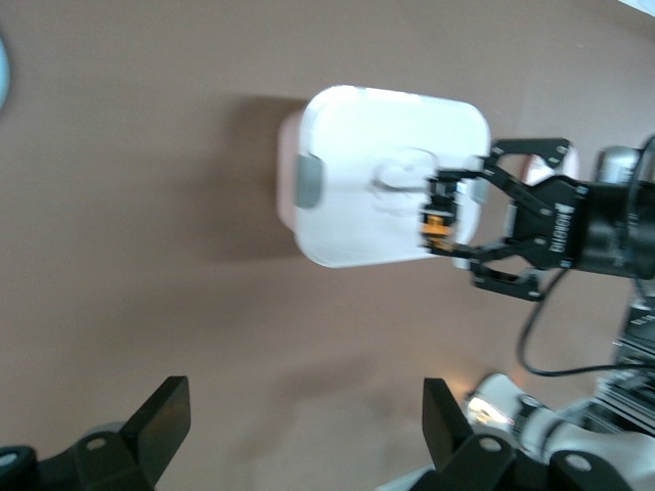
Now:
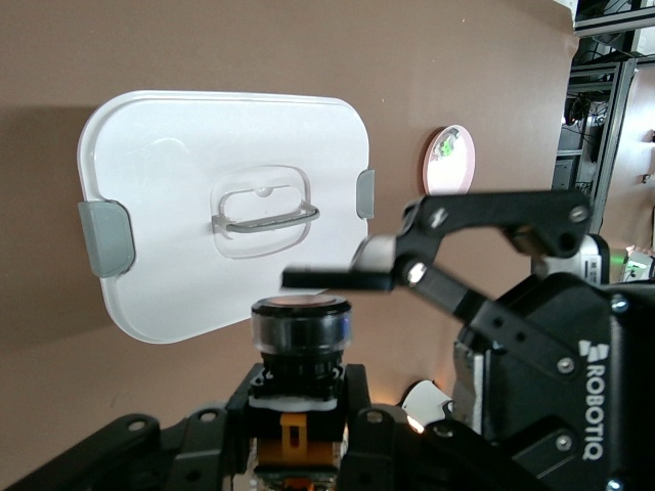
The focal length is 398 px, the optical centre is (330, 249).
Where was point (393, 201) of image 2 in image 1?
[495, 200]
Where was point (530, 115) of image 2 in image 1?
[640, 137]
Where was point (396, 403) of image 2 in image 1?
[471, 389]
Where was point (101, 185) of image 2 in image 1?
[313, 146]
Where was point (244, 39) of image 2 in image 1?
[396, 55]
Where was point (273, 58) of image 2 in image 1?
[415, 71]
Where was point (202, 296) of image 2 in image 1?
[355, 236]
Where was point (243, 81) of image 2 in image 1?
[390, 87]
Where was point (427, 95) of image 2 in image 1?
[537, 111]
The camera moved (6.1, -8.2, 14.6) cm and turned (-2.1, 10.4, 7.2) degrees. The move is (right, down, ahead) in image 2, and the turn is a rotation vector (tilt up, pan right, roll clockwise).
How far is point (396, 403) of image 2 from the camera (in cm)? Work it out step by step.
In image 1: (471, 389)
Lens distortion: small
With the camera's turn undone = (471, 389) rotated by (2.1, -10.4, -7.2) degrees = (407, 353)
Shift in y = 353 - 403 = -50 px
Pixels from centre = 353 - 249 = 104 px
Depth = (focal length * move down - pixels from centre * move ahead) / shift = (398 * (-8.2) - 104 * 14.6) / (-50) = (-3263.6 - 1518.4) / (-50) = -4782 / (-50) = 95.6 cm
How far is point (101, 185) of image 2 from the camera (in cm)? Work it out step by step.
In image 1: (313, 146)
Lens distortion: small
With the camera's turn undone = (313, 146) rotated by (2.1, -10.4, -7.2) degrees = (224, 135)
Shift in x = 224 - 101 = 123 px
Pixels from centre = 224 - 330 = -106 px
Depth = (focal length * move right - pixels from centre * move ahead) / shift = (398 * 6.1 - (-106) * 14.6) / 123 = (2427.8 - (-1547.6)) / 123 = 3975.4 / 123 = 32.3 cm
